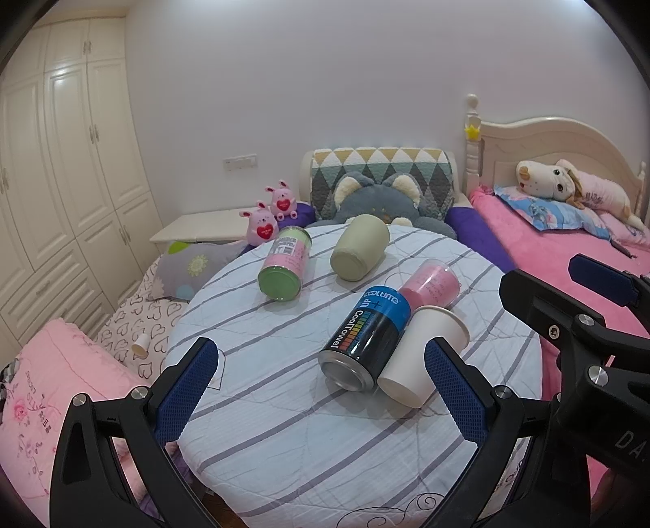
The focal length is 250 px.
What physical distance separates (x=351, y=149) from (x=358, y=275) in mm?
922

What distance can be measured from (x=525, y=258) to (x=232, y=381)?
827 mm

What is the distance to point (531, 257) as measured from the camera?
580mm

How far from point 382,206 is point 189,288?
2.929 ft

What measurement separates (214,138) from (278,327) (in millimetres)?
1378

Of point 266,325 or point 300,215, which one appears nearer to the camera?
point 266,325

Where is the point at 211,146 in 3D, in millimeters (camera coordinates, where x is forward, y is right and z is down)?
(1287, -652, -727)

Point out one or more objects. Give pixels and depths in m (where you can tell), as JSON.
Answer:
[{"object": "white paper cup", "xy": [419, 358]}, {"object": "patterned pillow", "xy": [191, 264], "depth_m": 1.067}, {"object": "round striped table", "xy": [284, 447], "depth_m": 0.184}, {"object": "pale green cup", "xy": [360, 252], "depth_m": 0.361}, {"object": "pink cup", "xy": [431, 284], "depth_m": 0.276}]

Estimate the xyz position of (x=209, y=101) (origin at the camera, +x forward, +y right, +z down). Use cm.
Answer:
(111.6, -63.5, -95.5)

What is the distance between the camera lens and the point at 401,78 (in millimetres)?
865

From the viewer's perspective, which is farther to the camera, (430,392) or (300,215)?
(300,215)

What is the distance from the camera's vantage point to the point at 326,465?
0.167 metres

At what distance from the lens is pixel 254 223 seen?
0.772 metres

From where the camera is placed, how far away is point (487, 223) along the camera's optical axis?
32.52 inches

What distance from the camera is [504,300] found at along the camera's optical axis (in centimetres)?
8.2

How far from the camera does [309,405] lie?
8.78 inches

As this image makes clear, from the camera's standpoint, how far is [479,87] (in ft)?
2.495

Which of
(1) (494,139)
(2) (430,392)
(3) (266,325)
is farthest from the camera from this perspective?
(1) (494,139)
